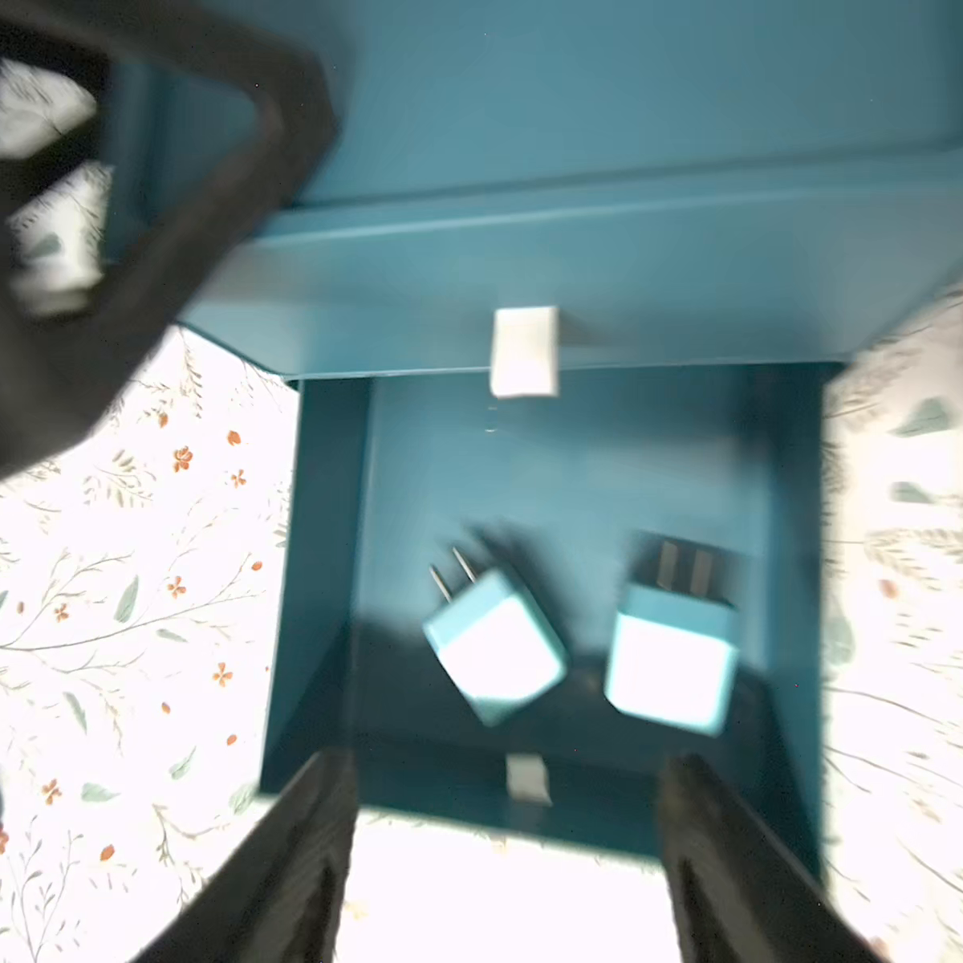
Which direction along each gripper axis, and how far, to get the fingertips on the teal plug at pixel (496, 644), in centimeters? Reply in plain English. It's 1.0 cm left, 6.0 cm down and 9.7 cm forward in the gripper's frame.
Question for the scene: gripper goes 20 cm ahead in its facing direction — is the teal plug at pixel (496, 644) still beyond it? no
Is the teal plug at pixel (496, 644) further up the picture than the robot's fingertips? Yes.
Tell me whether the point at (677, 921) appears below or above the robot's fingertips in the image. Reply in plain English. The point at (677, 921) appears below the robot's fingertips in the image.
